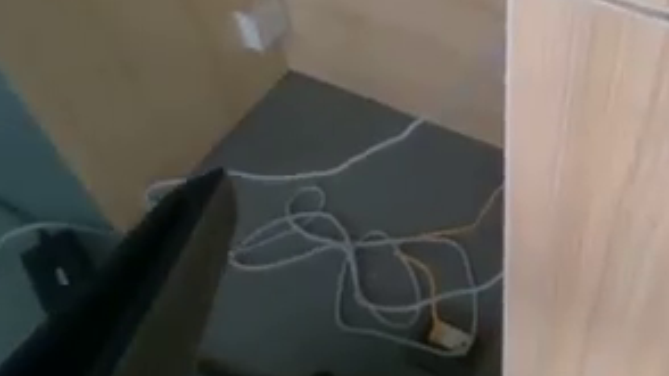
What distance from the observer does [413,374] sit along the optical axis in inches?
45.42

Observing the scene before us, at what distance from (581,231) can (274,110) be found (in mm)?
1033

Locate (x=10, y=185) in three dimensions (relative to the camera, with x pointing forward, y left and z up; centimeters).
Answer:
(148.0, 57.6, 0.1)

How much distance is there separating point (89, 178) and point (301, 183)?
347mm

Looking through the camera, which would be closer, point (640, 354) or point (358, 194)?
point (640, 354)

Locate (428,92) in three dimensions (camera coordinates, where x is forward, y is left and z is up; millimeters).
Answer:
(1348, -173, 172)

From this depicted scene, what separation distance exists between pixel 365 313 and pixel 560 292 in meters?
0.638

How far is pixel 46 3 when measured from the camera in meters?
1.107

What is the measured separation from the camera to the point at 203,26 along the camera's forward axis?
4.409ft

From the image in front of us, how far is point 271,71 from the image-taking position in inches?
60.23

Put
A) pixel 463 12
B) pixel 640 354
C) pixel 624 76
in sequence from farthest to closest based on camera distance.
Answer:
pixel 463 12 > pixel 640 354 > pixel 624 76

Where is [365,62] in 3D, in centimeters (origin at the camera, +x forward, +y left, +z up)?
(140.1, -6.1, 23.0)

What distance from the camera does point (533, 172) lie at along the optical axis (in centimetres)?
51.8

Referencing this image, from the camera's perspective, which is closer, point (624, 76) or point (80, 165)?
point (624, 76)

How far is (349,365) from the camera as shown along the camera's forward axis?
1.194 m

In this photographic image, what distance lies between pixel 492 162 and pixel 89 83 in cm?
66.1

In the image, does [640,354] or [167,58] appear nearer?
[640,354]

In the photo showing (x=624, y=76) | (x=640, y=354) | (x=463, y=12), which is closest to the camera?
(x=624, y=76)

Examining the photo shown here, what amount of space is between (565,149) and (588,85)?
6.6 cm

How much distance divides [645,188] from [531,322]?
0.280 meters

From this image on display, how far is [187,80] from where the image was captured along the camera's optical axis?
1.364 meters

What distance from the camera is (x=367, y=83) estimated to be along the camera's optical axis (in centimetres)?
144.5

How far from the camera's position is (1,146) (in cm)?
152.0
